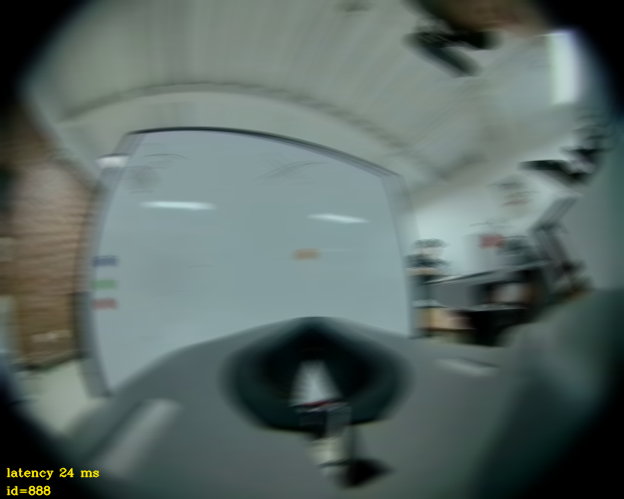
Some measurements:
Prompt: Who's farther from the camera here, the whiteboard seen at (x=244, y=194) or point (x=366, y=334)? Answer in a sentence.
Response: Seen from the camera, of the whiteboard seen at (x=244, y=194) and point (x=366, y=334) the further one is the whiteboard seen at (x=244, y=194).

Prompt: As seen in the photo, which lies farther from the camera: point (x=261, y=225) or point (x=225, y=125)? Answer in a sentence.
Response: Measured from the camera, the farther of point (x=261, y=225) and point (x=225, y=125) is point (x=225, y=125).

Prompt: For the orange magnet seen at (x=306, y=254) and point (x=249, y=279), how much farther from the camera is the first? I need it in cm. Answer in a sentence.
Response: The additional distance from the camera to the orange magnet seen at (x=306, y=254), beyond point (x=249, y=279), is 7 cm.

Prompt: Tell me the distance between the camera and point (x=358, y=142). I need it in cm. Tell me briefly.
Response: Measured from the camera, point (x=358, y=142) is 186 cm away.

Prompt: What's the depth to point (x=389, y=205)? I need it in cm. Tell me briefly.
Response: Measured from the camera, point (x=389, y=205) is 62 cm away.

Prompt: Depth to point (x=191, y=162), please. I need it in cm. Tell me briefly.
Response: In camera coordinates, point (x=191, y=162) has a depth of 32 cm.

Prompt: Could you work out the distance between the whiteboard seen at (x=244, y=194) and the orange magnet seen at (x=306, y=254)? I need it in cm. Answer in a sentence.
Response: The distance separating the whiteboard seen at (x=244, y=194) and the orange magnet seen at (x=306, y=254) is roughly 24 cm.

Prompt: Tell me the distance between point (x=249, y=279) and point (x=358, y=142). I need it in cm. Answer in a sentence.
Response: Measured in 3D, the distance from point (x=249, y=279) to point (x=358, y=142) is 239 cm.

